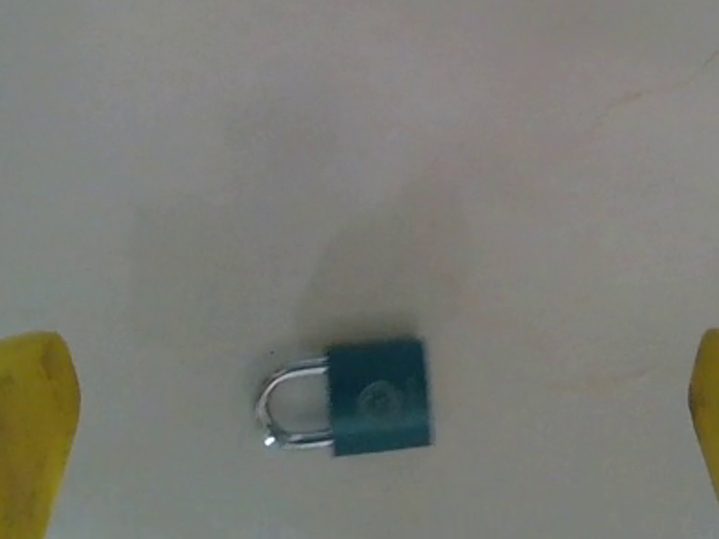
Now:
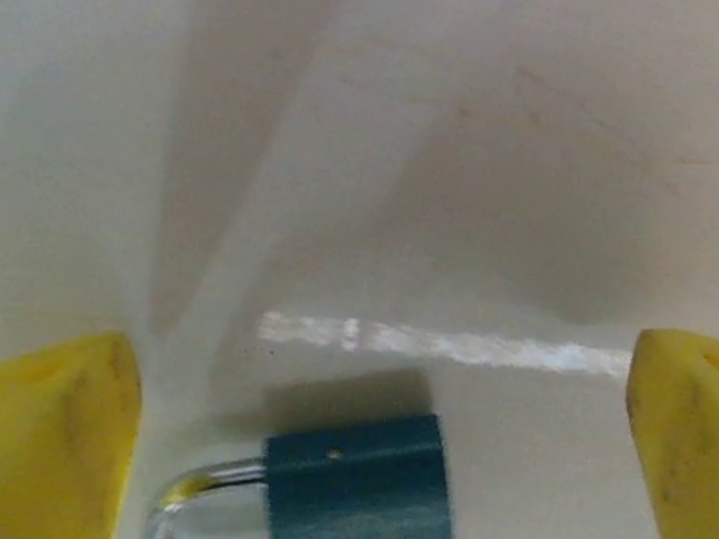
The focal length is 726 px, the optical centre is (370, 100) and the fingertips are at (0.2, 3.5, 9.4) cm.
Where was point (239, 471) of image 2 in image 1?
[313, 361]
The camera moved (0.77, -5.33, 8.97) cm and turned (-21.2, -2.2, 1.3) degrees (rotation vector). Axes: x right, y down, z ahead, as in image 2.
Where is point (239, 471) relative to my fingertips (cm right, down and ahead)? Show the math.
In image 1: (313, 361)
Lens distortion: small
Corrected for the turn = (313, 361) rotated by (21.2, 2.2, -1.3) degrees = (346, 83)
Shift in y = 83 - 471 = -388 px
Pixels from centre = 83 - 100 = -17 px
Depth = (focal length * move down - pixels from centre * move ahead) / shift = (726 * (-5.33) - (-17) * 8.97) / (-388) = (-3869.58 - (-152.49)) / (-388) = -3717.09 / (-388) = 9.6 cm
Right of the camera = (x - centre x) * depth / focal length = (239 - 370) * 9.6 / 726 = -1.7 cm
Down from the camera = (y - centre y) * depth / focal length = (471 - 100) * 9.6 / 726 = 4.9 cm
Offset = (right, down, depth) - fingertips = (-1.7, 4.9, 9.6) - (0.2, 3.5, 9.4) = (-1.9, 1.4, 0.2) cm
Would closing now pinch that exact spot? maybe
